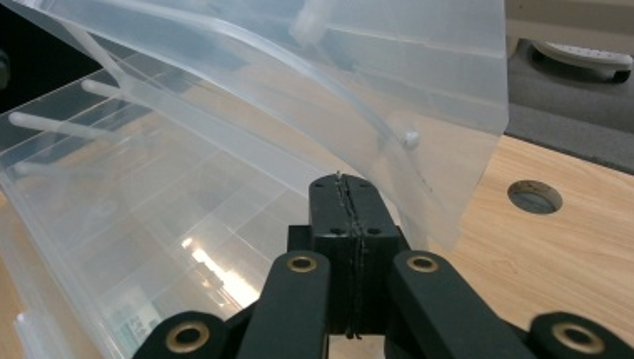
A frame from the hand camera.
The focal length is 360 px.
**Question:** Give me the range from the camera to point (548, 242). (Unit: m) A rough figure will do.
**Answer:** Roughly 0.34m

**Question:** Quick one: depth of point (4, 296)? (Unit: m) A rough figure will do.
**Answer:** Roughly 0.36m

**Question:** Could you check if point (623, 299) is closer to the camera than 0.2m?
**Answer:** Nope

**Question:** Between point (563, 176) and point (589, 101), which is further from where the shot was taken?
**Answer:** Point (589, 101)

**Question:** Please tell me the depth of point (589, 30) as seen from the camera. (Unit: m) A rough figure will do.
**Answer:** Roughly 1.13m

